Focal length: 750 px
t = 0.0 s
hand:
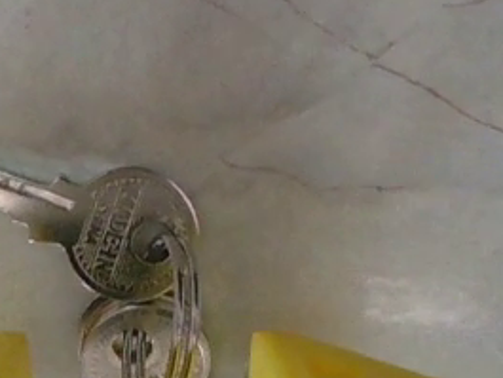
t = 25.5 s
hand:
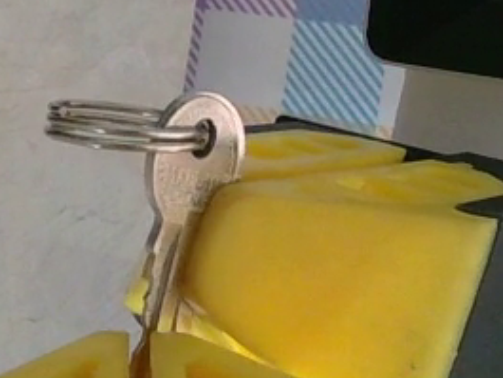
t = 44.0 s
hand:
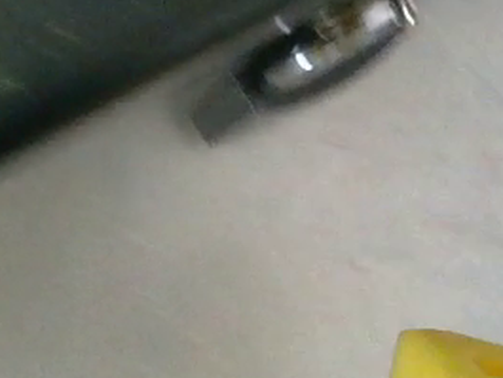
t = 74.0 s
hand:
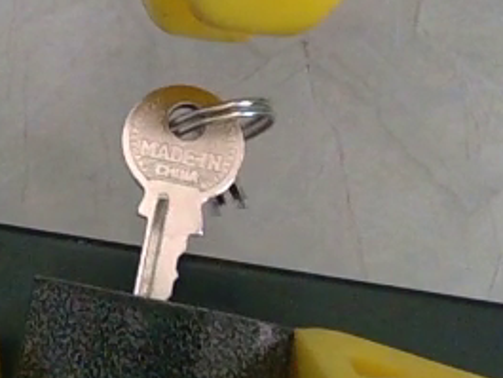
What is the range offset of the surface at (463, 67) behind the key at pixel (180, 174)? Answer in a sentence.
It's 20.9 centimeters farther away.
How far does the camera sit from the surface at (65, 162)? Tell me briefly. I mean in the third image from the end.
Looks like 45.4 centimeters.
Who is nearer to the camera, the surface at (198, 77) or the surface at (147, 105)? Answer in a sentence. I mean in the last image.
It's the surface at (147, 105).
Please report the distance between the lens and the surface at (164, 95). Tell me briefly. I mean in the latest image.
Around 9.8 centimeters.
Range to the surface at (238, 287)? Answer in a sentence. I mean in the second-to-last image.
It's about 15.1 centimeters away.
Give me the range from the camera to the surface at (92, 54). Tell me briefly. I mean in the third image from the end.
About 46.0 centimeters.
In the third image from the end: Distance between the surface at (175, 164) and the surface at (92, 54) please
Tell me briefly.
roughly 38.8 centimeters
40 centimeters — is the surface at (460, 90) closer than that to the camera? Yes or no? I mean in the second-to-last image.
Yes.
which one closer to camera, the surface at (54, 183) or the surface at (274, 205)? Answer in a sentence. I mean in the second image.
The surface at (274, 205) is nearer the lens.
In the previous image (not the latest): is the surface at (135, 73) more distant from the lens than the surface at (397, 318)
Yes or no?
No.
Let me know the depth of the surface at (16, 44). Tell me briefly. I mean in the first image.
8.3 centimeters, roughly.
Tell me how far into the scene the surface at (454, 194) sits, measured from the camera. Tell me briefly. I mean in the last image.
Approximately 29.5 centimeters.
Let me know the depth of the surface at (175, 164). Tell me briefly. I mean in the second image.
9.2 centimeters or so.
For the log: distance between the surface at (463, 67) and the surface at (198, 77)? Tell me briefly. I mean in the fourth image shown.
About 10.5 centimeters apart.
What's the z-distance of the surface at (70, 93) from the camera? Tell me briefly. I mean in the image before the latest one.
Close to 6.3 centimeters.
